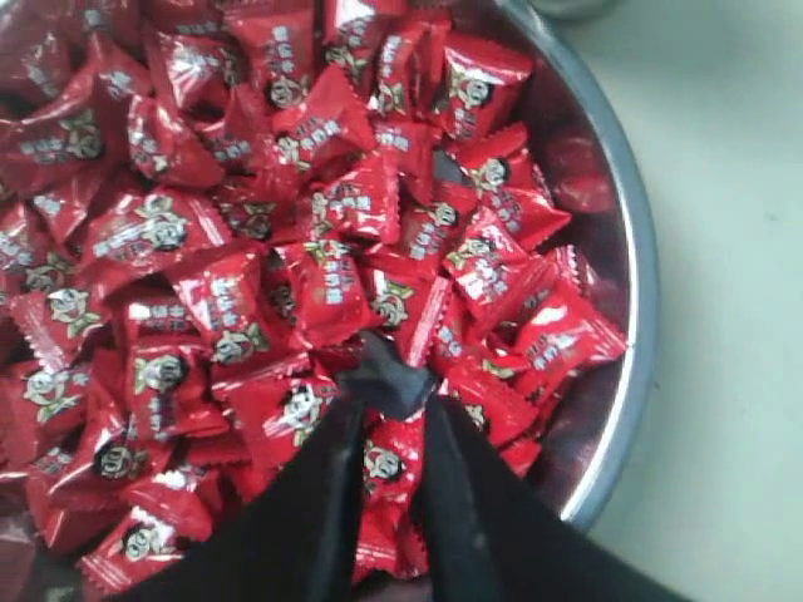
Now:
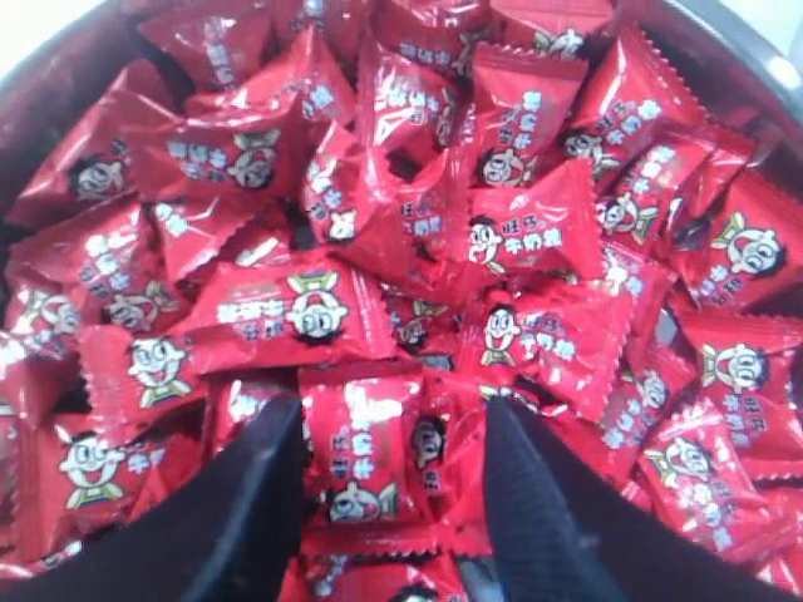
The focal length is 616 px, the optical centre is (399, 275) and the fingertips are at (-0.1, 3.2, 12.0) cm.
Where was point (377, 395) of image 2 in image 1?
[224, 268]
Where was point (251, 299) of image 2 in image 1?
[113, 233]
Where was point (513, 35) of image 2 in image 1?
out of view
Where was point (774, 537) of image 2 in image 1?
[535, 274]
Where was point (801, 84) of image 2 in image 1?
out of view
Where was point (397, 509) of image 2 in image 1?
[266, 341]
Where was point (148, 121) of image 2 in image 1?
out of view
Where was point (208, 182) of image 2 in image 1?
[58, 164]
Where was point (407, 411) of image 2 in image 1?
[250, 272]
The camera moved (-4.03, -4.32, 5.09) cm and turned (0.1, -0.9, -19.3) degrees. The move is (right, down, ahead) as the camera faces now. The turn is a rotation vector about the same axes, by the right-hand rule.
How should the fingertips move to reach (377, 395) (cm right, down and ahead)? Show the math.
Same point in image 1: (224, 268)
Lens distortion: small
Without the rotation = (224, 268) rotated by (-0.1, 0.9, 19.3) degrees = (246, 213)
Disparity in y = 213 - 395 = -182 px
Pixels from centre = 213 - 275 = -62 px
Depth = (focal length * move down - pixels from centre * move ahead) / disparity = (616 * (-4.32) - (-62) * 5.09) / (-182) = (-2661.12 - (-315.58)) / (-182) = -2345.54 / (-182) = 12.9 cm
Right of the camera = (x - centre x) * depth / focal length = (377 - 399) * 12.9 / 616 = -0.5 cm
Down from the camera = (y - centre y) * depth / focal length = (395 - 275) * 12.9 / 616 = 2.5 cm
From the fingertips = (right, down, depth) - fingertips = (-0.5, 2.5, 12.9) - (-0.1, 3.2, 12.0) = (-0.4, -0.7, 0.9) cm
Between the fingers? maybe
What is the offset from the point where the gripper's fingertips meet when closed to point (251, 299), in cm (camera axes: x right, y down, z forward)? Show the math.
Same point in image 1: (113, 233)
Lens distortion: small
Without the rotation = (113, 233) rotated by (-0.1, 0.9, 19.3) degrees = (154, 144)
Disparity in y = 144 - 299 = -155 px
Pixels from centre = 144 - 275 = -131 px
Depth = (focal length * move down - pixels from centre * move ahead) / disparity = (616 * (-4.32) - (-131) * 5.09) / (-155) = (-2661.12 - (-666.79)) / (-155) = -1994.33 / (-155) = 12.9 cm
Right of the camera = (x - centre x) * depth / focal length = (251 - 399) * 12.9 / 616 = -3.1 cm
Down from the camera = (y - centre y) * depth / focal length = (299 - 275) * 12.9 / 616 = 0.5 cm
From the fingertips = (right, down, depth) - fingertips = (-3.1, 0.5, 12.9) - (-0.1, 3.2, 12.0) = (-3.0, -2.7, 0.9) cm
Between the fingers? no
